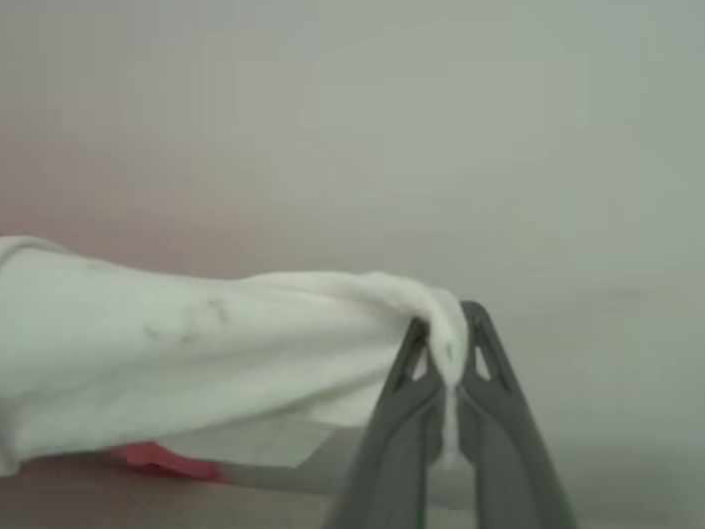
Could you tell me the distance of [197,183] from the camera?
0.914ft

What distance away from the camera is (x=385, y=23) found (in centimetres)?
21.8

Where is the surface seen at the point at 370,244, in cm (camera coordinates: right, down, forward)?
(1.1, -1.1, 28.2)

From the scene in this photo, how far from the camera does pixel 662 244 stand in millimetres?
249

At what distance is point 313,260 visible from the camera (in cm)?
29.4

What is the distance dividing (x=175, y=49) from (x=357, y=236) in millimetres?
122

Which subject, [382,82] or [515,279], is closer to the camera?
[382,82]

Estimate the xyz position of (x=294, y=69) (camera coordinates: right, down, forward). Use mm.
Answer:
(-25, -89, 236)

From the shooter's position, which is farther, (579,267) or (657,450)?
(657,450)

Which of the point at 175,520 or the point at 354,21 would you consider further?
the point at 175,520

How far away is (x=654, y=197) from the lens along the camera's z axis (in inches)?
9.30

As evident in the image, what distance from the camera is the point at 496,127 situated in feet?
0.764

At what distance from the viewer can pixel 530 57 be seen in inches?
8.39

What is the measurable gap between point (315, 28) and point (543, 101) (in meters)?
0.108

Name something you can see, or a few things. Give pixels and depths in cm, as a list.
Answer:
- pale wall (508, 84): 22.1 cm

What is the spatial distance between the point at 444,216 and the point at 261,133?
0.331 ft

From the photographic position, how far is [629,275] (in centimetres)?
26.4

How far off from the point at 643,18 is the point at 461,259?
14.7cm
